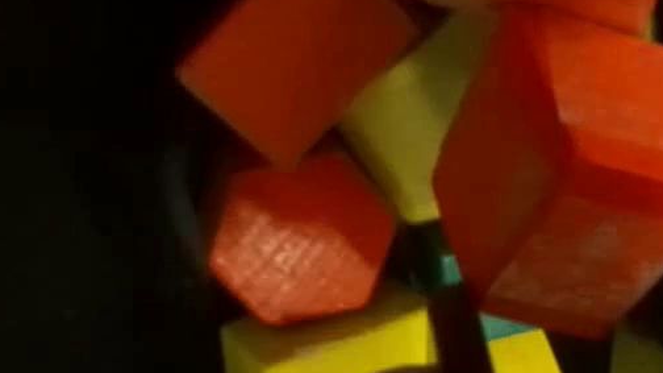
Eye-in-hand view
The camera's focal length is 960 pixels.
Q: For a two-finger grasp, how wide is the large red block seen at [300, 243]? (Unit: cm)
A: I'd put it at 3.7 cm.
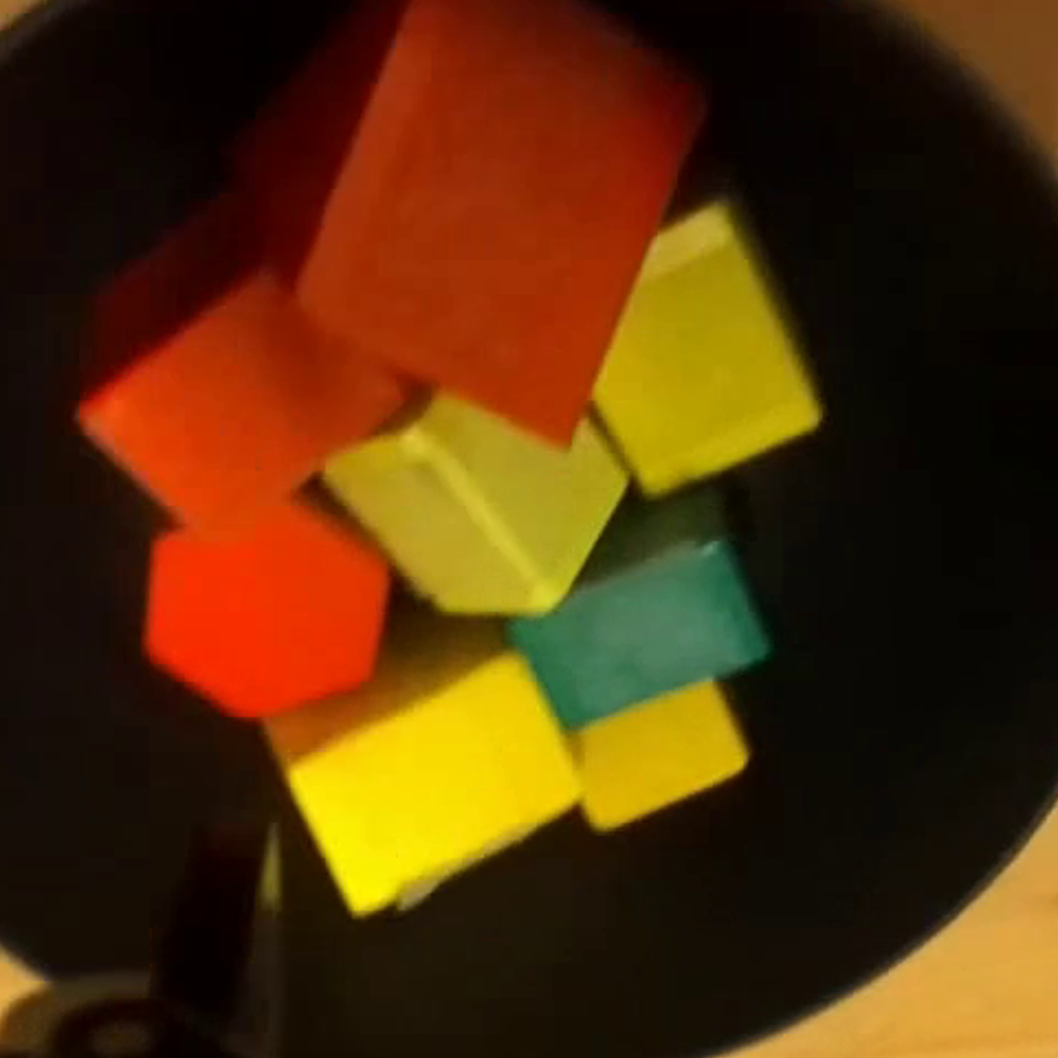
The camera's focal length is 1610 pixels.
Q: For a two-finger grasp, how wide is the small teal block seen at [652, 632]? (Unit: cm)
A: I'd put it at 3.5 cm.
